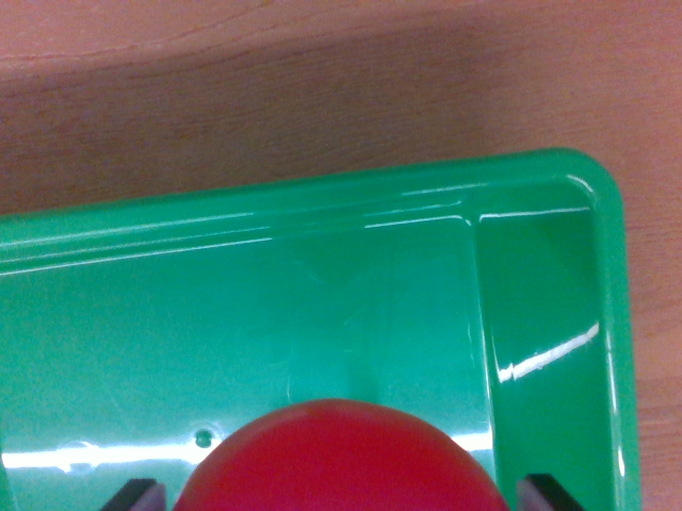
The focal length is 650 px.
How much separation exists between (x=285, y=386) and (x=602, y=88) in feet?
0.80

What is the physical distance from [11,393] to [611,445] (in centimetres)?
31.8

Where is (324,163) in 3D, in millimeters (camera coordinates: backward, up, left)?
(-362, 55, 12)

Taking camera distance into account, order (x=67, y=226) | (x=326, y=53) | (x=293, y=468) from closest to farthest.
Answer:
(x=293, y=468) < (x=67, y=226) < (x=326, y=53)

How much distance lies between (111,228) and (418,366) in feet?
0.67

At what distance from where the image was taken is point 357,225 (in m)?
0.36

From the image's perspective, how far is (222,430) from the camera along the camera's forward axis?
382 millimetres

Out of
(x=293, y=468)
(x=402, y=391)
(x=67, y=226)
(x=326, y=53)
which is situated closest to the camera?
(x=293, y=468)

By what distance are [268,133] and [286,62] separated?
0.04m

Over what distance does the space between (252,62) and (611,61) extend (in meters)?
0.19

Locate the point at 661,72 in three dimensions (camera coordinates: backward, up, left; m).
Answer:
(-0.356, 0.103, -0.171)

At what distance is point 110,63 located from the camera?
0.35 metres

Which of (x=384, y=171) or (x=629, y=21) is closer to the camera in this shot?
(x=384, y=171)

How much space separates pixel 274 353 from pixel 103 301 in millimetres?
100

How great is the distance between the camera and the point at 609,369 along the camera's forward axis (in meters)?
0.25

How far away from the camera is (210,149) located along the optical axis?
1.178ft

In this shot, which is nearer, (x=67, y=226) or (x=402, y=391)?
(x=67, y=226)

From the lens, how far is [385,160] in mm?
362

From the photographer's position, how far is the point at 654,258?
375mm

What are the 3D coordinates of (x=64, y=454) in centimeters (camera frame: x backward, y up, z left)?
(-38.4, -11.2, 16.4)

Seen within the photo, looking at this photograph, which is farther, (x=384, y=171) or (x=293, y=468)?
(x=384, y=171)

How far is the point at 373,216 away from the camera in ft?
1.18

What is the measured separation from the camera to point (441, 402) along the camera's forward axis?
1.251 ft
